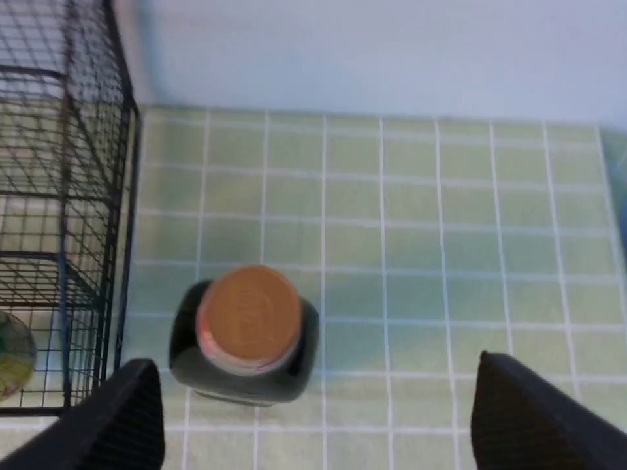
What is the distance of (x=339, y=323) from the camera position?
1.473 feet

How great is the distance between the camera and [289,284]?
200 millimetres

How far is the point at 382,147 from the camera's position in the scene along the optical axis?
1.648ft

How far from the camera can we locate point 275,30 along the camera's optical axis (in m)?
0.400

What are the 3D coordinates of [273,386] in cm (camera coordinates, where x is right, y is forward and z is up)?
(-1.7, 24.5, -6.3)

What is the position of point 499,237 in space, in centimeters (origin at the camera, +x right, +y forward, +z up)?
(15.2, 48.9, -0.2)

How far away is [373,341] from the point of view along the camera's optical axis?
44.8 cm

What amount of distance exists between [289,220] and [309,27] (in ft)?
0.484

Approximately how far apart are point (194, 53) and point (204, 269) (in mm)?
158

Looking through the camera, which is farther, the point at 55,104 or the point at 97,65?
the point at 55,104

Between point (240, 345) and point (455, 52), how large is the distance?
1.045ft

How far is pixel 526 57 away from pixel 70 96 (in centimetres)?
31.9

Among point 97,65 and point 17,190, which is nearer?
point 97,65

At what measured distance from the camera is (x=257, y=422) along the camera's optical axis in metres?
0.419

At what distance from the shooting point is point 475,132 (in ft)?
1.702

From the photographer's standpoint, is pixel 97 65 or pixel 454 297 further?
pixel 454 297

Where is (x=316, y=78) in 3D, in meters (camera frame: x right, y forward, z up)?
(0.002, 0.457, 0.120)

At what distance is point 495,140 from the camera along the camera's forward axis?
519 millimetres

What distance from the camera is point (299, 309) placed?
19.8cm

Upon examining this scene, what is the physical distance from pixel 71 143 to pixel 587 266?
402 millimetres

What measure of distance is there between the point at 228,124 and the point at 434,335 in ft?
0.779
